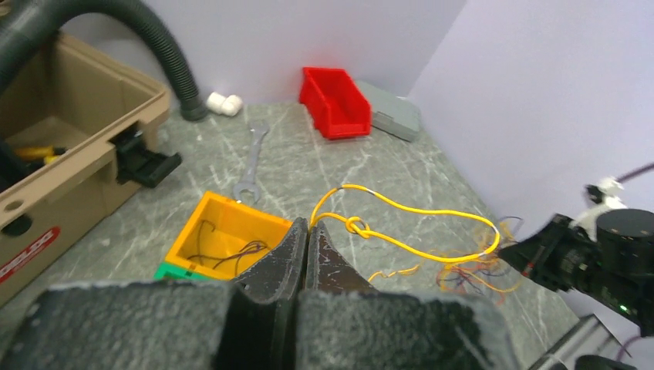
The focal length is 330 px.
true width of the red bin at column 339, row 108:
16 cm
distance camera to the red label:
37 cm
farthest of the black toolbox latch at column 146, row 166 and the yellow bin at column 230, row 234:
the yellow bin
